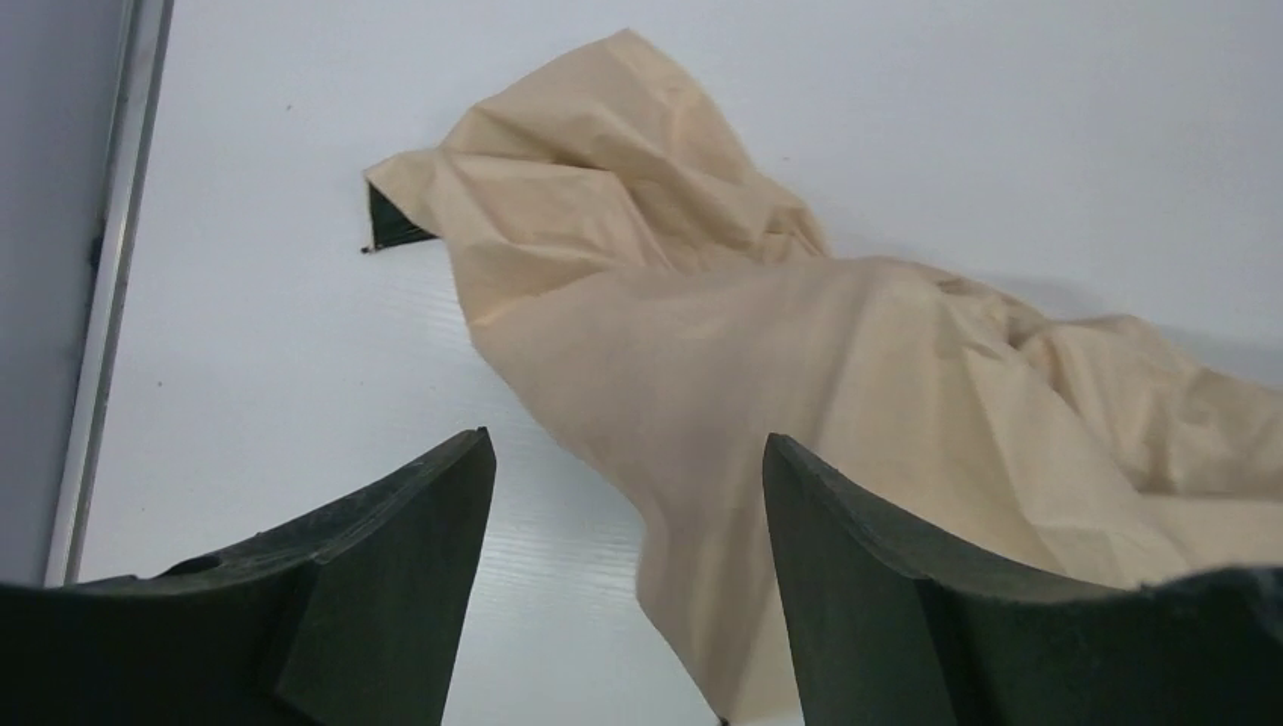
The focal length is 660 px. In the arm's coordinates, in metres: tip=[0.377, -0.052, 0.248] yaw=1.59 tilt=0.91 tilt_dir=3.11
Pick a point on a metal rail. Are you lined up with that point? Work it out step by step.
Metal rail: at (106, 289)
Going straight down, the gripper lands at: (612, 406)
Offset right in the picture ≈ -0.304 m
Offset up in the picture ≈ 0.068 m
Picture right, in the arm's axes = (cos(yaw), sin(yaw)) = (cos(1.59), sin(1.59)) = (-0.019, 1.000)
Picture up, in the arm's axes = (-sin(yaw), cos(yaw)) = (-1.000, -0.019)
Move = offset right × picture right + offset up × picture up = -0.304 × (-0.019, 1.000) + 0.068 × (-1.000, -0.019) = (-0.062, -0.305) m
Target = tip + move = (0.377, -0.052) + (-0.062, -0.305) = (0.315, -0.357) m
Distance to move = √((-0.062)² + (-0.305)²) = 0.311 m
Lined up (within 0.02 m)? 0.311 ≥ 0.02, so no
